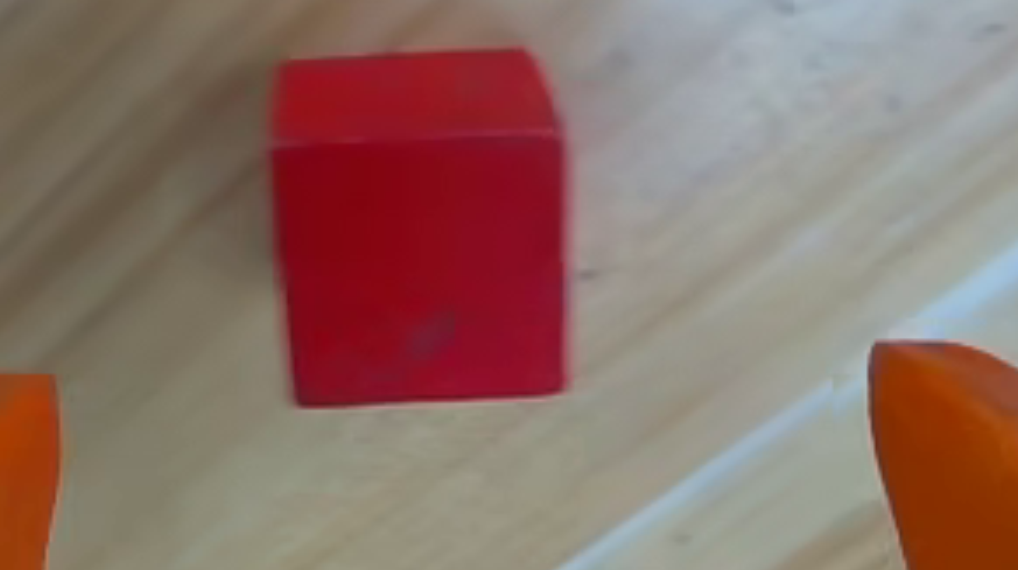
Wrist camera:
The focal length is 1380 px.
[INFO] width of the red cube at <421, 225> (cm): 3.9
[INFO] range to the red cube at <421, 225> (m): 0.183
